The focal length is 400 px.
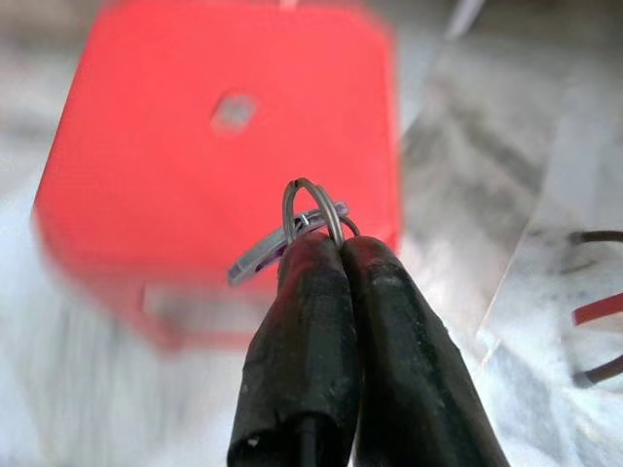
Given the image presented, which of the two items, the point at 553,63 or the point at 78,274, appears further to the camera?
the point at 553,63

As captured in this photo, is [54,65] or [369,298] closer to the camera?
[369,298]

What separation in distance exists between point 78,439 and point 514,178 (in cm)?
94.1

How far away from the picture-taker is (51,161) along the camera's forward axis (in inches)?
11.30

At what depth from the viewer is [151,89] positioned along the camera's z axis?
1.033ft

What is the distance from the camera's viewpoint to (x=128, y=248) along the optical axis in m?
0.266

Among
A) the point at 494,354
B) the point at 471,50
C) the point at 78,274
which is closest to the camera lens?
the point at 78,274

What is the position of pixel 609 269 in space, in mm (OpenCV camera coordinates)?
(613, 87, 787)

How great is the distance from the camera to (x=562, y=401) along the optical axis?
0.671 m

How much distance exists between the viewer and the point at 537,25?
99.0 cm

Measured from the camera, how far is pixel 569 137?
2.884 ft

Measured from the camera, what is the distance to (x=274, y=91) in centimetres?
31.8

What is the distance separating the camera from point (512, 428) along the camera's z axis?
25.58 inches

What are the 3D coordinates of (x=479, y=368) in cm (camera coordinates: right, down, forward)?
(30.0, 24.8, 68.1)

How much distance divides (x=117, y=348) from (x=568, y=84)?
1125mm

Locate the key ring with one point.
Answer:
(309, 216)

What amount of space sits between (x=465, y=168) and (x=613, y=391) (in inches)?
19.20

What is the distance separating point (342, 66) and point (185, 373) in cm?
54.0
